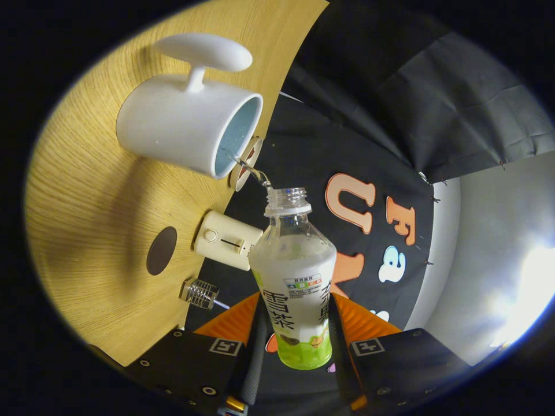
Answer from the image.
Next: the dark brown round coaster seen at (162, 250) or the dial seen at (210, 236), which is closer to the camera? the dark brown round coaster
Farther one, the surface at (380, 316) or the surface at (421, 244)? the surface at (421, 244)
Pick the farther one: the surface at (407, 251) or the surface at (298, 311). the surface at (407, 251)
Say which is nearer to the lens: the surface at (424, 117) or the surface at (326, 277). the surface at (326, 277)
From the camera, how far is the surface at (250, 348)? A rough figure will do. approximately 7 cm
